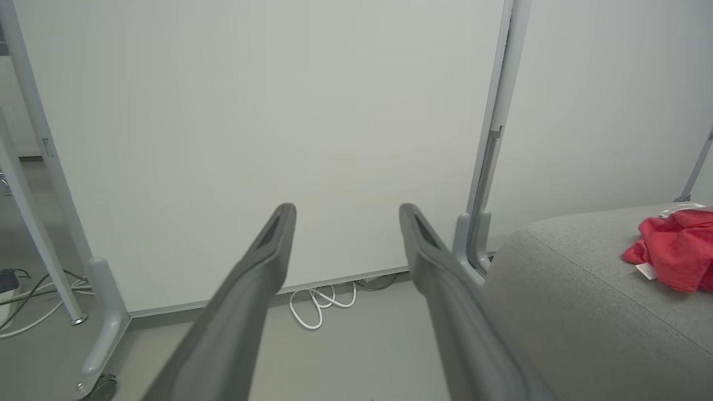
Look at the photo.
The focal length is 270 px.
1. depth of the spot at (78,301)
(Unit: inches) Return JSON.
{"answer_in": 30.4}
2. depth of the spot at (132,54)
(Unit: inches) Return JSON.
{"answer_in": 18.8}
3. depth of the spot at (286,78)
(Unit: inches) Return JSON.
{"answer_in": 22.2}
